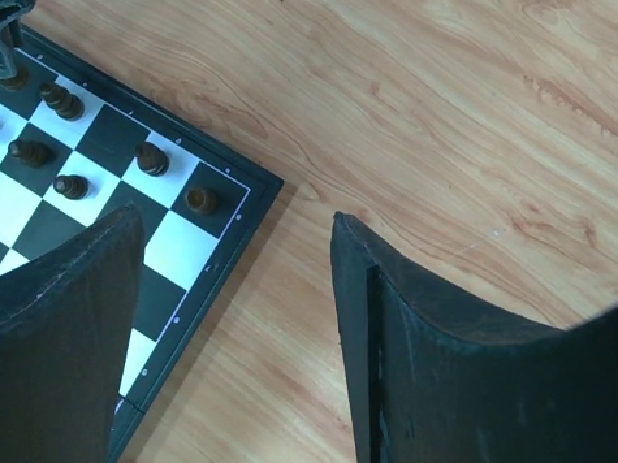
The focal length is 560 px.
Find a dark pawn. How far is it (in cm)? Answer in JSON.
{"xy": [65, 104], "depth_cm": 33.7}
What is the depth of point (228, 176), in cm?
34.2
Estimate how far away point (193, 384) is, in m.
0.344
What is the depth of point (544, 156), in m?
0.356
